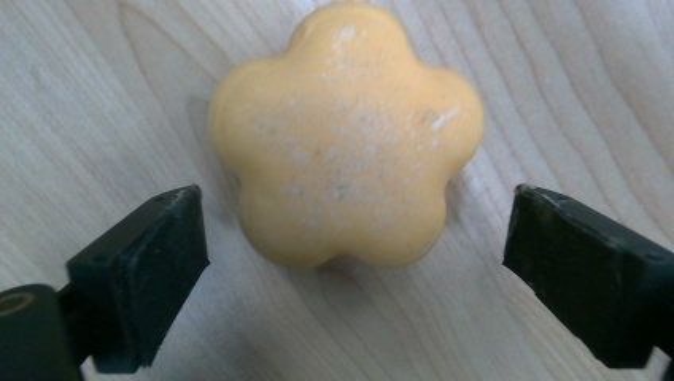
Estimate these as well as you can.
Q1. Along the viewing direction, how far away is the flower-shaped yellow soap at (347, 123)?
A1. ~73 mm

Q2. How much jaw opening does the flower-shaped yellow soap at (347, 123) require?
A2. ~61 mm

